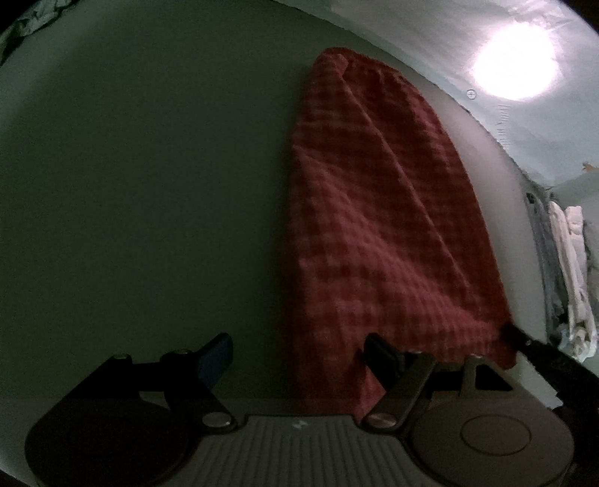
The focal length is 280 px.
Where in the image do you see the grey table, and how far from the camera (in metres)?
[131,206], 0.171 metres

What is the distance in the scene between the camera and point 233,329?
180 mm

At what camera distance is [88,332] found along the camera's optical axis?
0.463ft

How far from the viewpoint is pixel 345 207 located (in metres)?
0.194

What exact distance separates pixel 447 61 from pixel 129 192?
59.0 cm

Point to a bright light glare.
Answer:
(513, 63)

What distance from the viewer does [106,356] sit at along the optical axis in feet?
0.467

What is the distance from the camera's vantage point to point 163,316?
0.542ft

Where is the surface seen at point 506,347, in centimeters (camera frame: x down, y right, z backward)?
(7.0, 19.9, -21.5)

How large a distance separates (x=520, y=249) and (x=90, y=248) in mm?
588

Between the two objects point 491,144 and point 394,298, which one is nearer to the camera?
point 394,298

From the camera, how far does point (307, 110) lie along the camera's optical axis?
22.7cm

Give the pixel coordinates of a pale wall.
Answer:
(449, 33)

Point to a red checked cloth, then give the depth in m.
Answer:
(378,224), 0.206 m

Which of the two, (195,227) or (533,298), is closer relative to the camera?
(195,227)

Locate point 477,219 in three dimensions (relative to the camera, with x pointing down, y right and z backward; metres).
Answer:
(-0.054, 0.175, -0.237)

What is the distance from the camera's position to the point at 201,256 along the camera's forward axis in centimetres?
18.5

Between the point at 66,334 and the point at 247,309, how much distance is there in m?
0.129

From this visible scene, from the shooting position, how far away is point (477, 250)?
0.760 feet

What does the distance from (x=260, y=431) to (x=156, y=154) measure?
8.32 inches

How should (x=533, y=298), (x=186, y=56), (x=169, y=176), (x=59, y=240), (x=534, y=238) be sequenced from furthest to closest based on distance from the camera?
(x=534, y=238) → (x=533, y=298) → (x=186, y=56) → (x=169, y=176) → (x=59, y=240)
